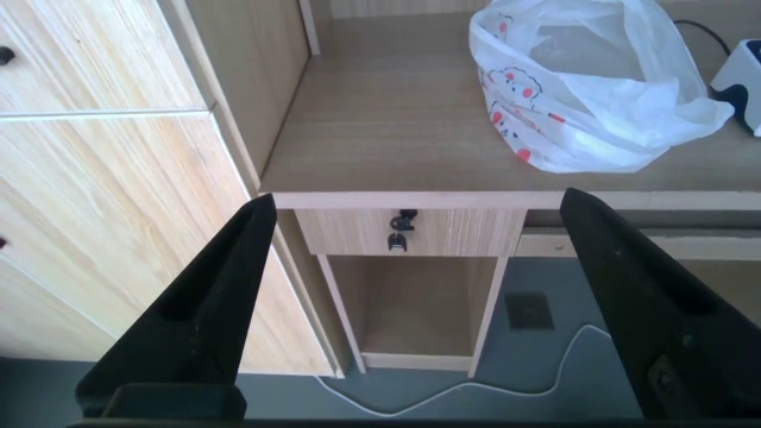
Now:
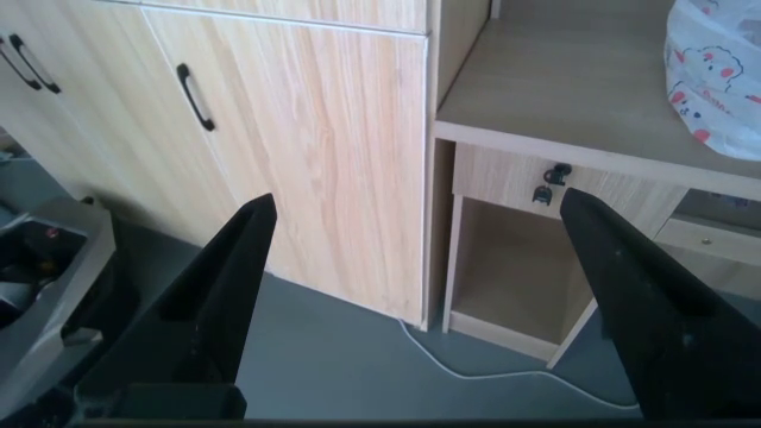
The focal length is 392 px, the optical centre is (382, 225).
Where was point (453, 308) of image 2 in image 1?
[362, 350]
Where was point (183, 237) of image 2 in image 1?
[33, 356]
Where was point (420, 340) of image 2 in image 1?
[340, 389]
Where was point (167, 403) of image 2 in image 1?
on the gripper
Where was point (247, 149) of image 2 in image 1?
[61, 256]
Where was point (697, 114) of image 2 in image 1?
[515, 134]
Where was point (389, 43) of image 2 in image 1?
[171, 124]
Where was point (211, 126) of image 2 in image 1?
[2, 243]
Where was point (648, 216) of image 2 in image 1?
[502, 238]
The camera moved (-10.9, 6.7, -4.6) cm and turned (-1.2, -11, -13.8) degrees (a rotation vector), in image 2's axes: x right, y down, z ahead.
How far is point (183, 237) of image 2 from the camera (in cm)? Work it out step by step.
Same point in image 1: (33, 356)
Lens distortion: small
With the camera's turn undone = (33, 356) rotated by (1.2, 11, 13.8) degrees = (134, 263)
Disparity in x = 134 - 183 = -49 px
Pixels from centre = 134 - 382 = -248 px
Depth = (focal length * move right - pixels from centre * move ahead) / disparity = (392 * (-10.9) - (-248) * (-4.6)) / (-49) = (-4272.8 - 1140.8) / (-49) = -5413.6 / (-49) = 110.5 cm
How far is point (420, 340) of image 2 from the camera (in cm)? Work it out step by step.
Same point in image 1: (340, 389)
Lens distortion: small
With the camera's turn undone = (340, 389) rotated by (1.2, 11, 13.8) degrees = (379, 372)
Disparity in x = 379 - 420 = -41 px
Pixels from centre = 379 - 382 = -3 px
Depth = (focal length * move right - pixels from centre * move ahead) / disparity = (392 * (-10.9) - (-3) * (-4.6)) / (-41) = (-4272.8 - 13.8) / (-41) = -4286.6 / (-41) = 104.6 cm
